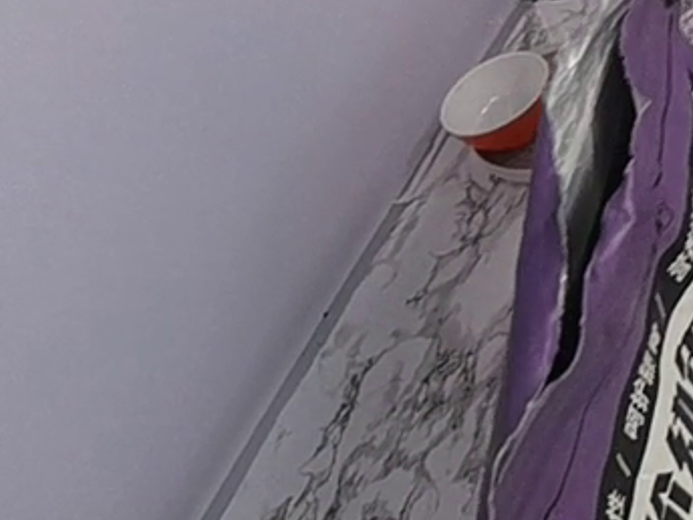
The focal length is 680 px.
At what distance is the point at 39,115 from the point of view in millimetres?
487

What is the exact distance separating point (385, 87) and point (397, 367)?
0.318m

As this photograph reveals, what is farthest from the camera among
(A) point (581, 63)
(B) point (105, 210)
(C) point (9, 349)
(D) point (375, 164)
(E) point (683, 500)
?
(D) point (375, 164)

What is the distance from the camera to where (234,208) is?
2.029 ft

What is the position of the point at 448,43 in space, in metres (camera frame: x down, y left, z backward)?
(-0.261, -0.121, -0.786)

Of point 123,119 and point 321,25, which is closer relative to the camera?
point 123,119

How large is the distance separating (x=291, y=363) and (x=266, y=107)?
0.810 feet

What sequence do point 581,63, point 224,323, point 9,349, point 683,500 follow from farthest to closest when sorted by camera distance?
point 224,323 > point 9,349 > point 683,500 > point 581,63

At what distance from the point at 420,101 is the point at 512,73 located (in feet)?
0.460

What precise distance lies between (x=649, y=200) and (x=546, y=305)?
0.062 metres

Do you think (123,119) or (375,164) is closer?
(123,119)

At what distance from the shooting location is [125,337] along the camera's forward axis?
21.97 inches

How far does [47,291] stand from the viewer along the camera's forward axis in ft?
1.664

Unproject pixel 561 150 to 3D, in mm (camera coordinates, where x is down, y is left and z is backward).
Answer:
(-25, -48, -145)

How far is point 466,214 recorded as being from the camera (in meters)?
0.645

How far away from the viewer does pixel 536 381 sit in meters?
0.124

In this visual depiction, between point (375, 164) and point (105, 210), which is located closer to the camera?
point (105, 210)

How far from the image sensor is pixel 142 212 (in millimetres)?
556

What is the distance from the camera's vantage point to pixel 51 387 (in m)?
0.516

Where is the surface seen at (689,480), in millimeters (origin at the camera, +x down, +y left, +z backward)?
(69, -106, -185)

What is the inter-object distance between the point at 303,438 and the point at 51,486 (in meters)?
0.226

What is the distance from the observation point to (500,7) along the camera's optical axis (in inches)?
33.40

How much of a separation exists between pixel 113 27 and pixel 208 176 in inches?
6.17
